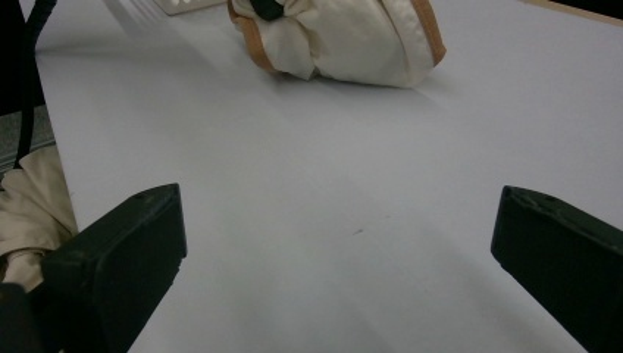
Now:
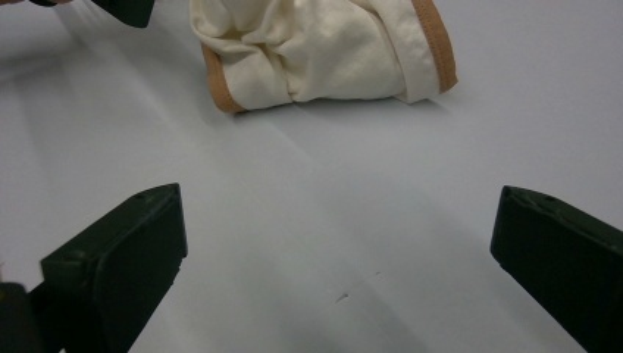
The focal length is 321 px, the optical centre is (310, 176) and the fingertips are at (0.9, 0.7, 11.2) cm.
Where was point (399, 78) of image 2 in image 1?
[399, 47]
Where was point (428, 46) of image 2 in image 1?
[418, 19]
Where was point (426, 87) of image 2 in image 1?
[422, 54]
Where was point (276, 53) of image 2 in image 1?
[299, 21]
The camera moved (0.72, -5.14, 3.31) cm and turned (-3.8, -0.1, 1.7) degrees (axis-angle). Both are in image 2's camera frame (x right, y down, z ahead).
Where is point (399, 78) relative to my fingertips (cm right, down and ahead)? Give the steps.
Same point in image 1: (399, 47)
Lens distortion: small
With the camera's turn undone = (399, 47) rotated by (3.8, 0.1, -1.7) degrees = (398, 19)
Shift in y = 19 - 78 = -59 px
Pixels from centre = 19 - 176 = -157 px
Depth = (focal length * move down - pixels from centre * move ahead) / shift = (321 * (-5.14) - (-157) * 3.31) / (-59) = (-1649.94 - (-519.67)) / (-59) = -1130.27 / (-59) = 19.2 cm
Right of the camera = (x - centre x) * depth / focal length = (399 - 310) * 19.2 / 321 = 5.3 cm
Down from the camera = (y - centre y) * depth / focal length = (78 - 176) * 19.2 / 321 = -5.9 cm
From the fingertips = (right, down, depth) - fingertips = (5.3, -5.9, 19.2) - (0.9, 0.7, 11.2) = (4.4, -6.6, 8.0) cm
Between the fingers? no
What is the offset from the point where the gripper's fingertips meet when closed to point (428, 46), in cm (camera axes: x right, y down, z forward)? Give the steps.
Same point in image 1: (418, 19)
Lens distortion: small
With the camera's turn undone = (418, 19) rotated by (3.8, 0.1, -1.7) degrees = (417, -12)
Shift in y = -12 - 46 = -58 px
Pixels from centre = -12 - 176 = -188 px
Depth = (focal length * move down - pixels from centre * move ahead) / shift = (321 * (-5.14) - (-188) * 3.31) / (-58) = (-1649.94 - (-622.28)) / (-58) = -1027.66 / (-58) = 17.7 cm
Right of the camera = (x - centre x) * depth / focal length = (428 - 310) * 17.7 / 321 = 6.5 cm
Down from the camera = (y - centre y) * depth / focal length = (46 - 176) * 17.7 / 321 = -7.2 cm
From the fingertips = (right, down, depth) - fingertips = (6.5, -7.2, 17.7) - (0.9, 0.7, 11.2) = (5.6, -7.9, 6.5) cm
Between the fingers? no
